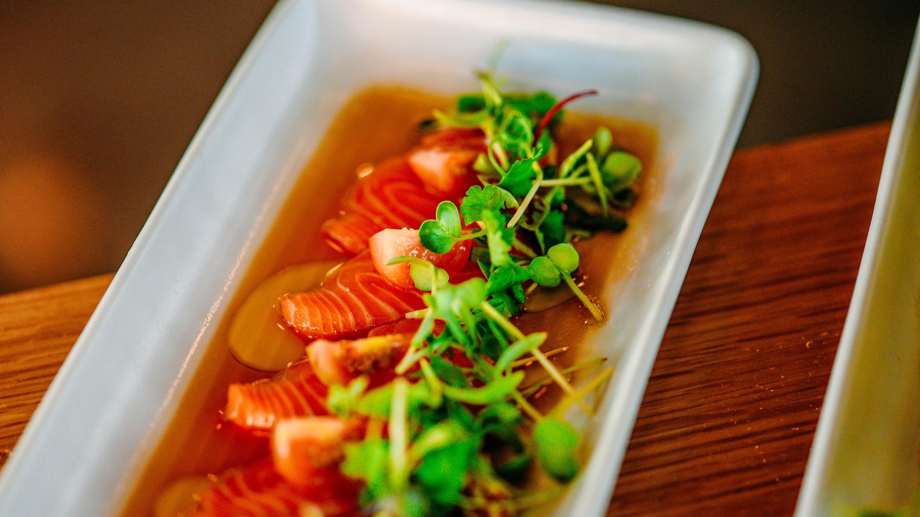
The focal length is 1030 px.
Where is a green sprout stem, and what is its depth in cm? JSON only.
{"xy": [398, 432], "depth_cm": 24.3}
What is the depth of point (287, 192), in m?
0.342
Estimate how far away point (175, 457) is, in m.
0.279
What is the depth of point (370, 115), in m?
0.368
